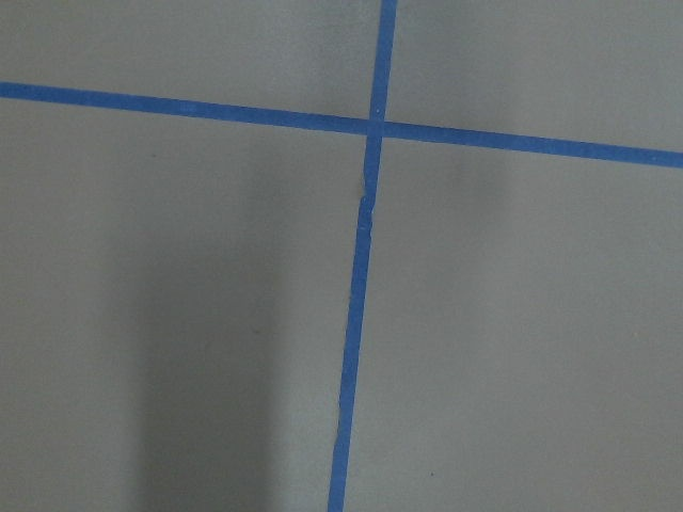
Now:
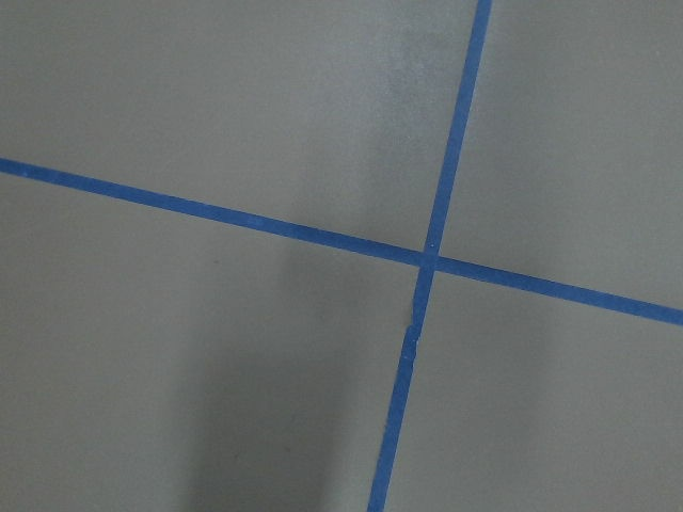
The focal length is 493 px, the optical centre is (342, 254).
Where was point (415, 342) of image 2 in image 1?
[370, 212]
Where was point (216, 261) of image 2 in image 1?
[153, 155]
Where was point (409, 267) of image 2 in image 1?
[355, 136]
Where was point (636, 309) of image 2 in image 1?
[585, 152]
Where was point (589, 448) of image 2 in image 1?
[547, 291]
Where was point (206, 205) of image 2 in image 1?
[133, 96]
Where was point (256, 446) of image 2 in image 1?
[225, 334]
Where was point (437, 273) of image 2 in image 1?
[385, 139]
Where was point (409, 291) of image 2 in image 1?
[358, 162]
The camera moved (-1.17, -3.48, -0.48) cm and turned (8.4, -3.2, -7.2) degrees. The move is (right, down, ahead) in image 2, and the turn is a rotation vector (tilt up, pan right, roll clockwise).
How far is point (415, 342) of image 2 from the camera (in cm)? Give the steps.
Same point in image 1: (370, 212)
Lens distortion: small
Corrected for the turn = (370, 212) rotated by (-8.4, 3.2, 7.2) degrees = (398, 290)
Disparity in y = 290 − 342 = -52 px
Pixels from centre = 290 − 254 = 36 px
Depth = (focal length × move down − pixels from centre × move ahead) / disparity = (493 × (-3.48) − 36 × (-0.48)) / (-52) = (-1715.64 − (-17.28)) / (-52) = -1698.36 / (-52) = 32.7 cm
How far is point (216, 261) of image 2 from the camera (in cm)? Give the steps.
Same point in image 1: (153, 155)
Lens distortion: small
Corrected for the turn = (153, 155) rotated by (-8.4, 3.2, 7.2) degrees = (196, 209)
Disparity in y = 209 − 261 = -52 px
Pixels from centre = 209 − 254 = -45 px
Depth = (focal length × move down − pixels from centre × move ahead) / disparity = (493 × (-3.48) − (-45) × (-0.48)) / (-52) = (-1715.64 − 21.6) / (-52) = -1737.24 / (-52) = 33.4 cm
